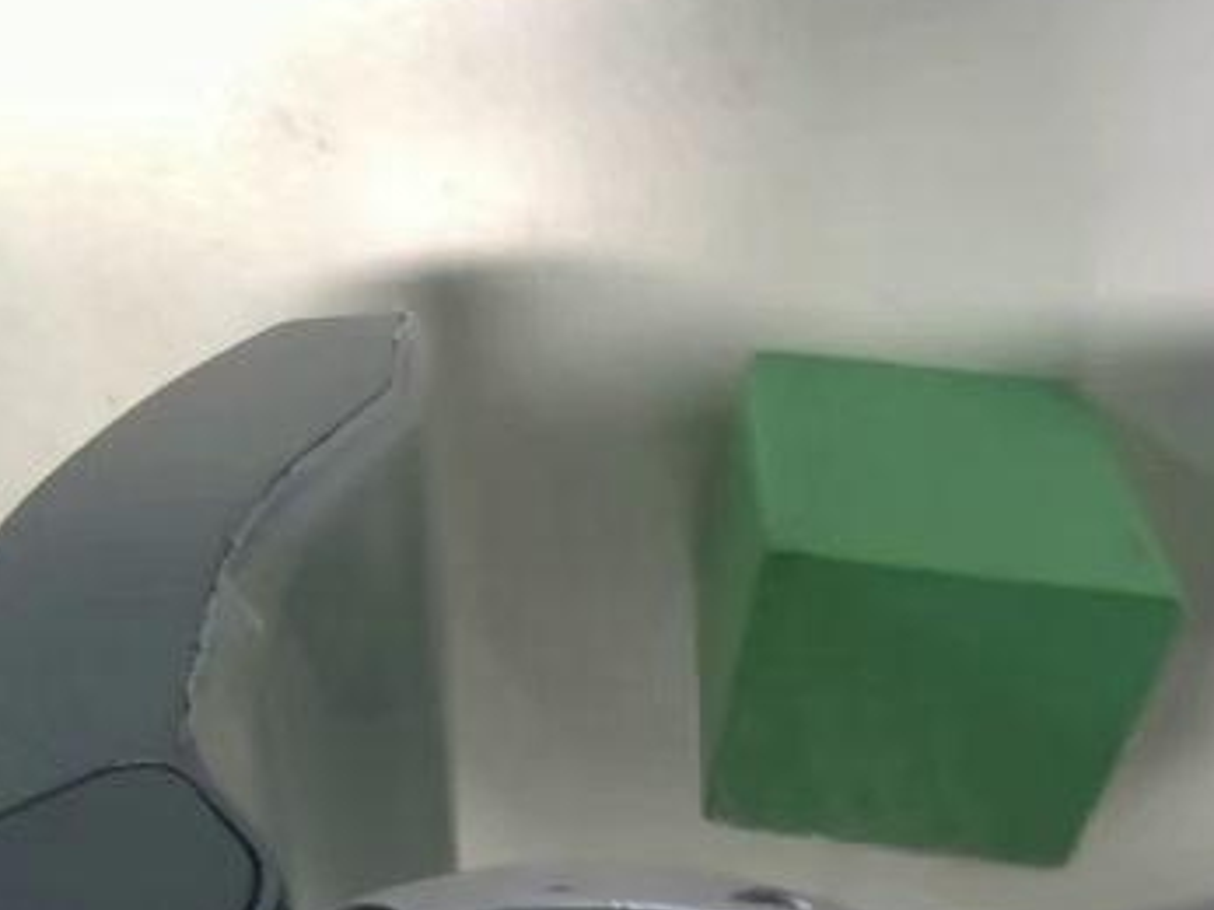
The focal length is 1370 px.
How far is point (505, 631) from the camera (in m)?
0.191
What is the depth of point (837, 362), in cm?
15.8
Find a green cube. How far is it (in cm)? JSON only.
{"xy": [935, 582], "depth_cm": 12.6}
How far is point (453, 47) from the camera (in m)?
0.147
